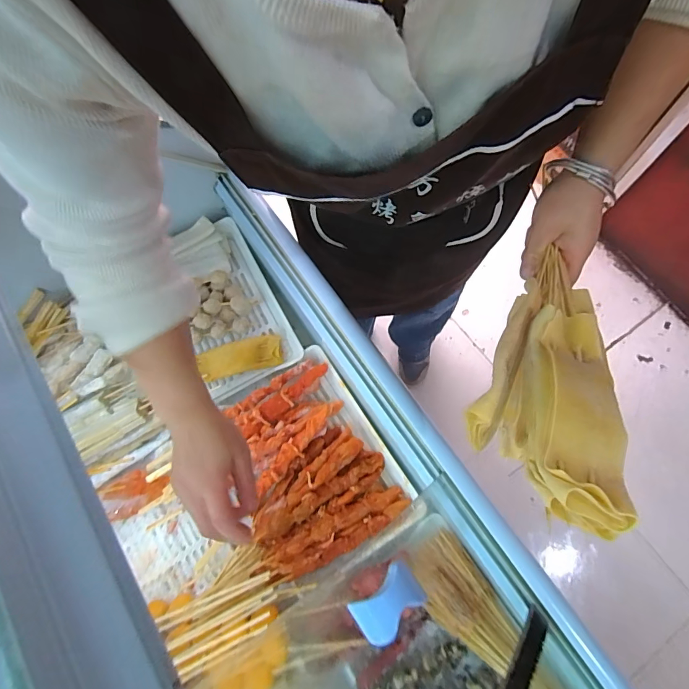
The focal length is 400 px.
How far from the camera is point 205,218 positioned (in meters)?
0.679

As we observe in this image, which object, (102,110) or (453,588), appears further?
(453,588)

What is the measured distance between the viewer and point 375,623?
32.6 cm

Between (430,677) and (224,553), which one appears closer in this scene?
(430,677)

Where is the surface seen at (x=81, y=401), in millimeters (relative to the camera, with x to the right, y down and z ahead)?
(-384, 84, 589)

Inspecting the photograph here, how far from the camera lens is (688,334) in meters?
1.189

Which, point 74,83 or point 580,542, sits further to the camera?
point 580,542

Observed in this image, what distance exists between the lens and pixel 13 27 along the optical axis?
16.3 cm

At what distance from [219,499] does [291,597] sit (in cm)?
26.4

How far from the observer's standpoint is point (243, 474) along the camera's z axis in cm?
36.4

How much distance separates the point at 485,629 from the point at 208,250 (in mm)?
658

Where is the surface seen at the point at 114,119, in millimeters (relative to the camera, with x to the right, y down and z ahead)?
(-128, -125, 226)

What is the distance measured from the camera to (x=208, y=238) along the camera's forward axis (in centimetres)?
66.7

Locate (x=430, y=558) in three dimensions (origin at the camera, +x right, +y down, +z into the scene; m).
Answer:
(0.108, 0.270, 0.498)

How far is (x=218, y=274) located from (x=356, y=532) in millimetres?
436

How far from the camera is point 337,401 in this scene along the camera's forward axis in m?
0.599

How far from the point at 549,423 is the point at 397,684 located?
17.28 inches

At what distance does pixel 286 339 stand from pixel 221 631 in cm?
38.7

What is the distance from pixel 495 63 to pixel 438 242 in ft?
1.281

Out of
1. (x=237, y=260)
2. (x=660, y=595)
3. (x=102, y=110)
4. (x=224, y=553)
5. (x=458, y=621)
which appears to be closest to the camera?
(x=102, y=110)

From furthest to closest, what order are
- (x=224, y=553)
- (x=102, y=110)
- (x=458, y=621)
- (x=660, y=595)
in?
(x=660, y=595) > (x=224, y=553) > (x=458, y=621) > (x=102, y=110)

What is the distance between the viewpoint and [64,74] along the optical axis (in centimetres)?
18.3

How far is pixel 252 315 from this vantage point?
0.672 meters
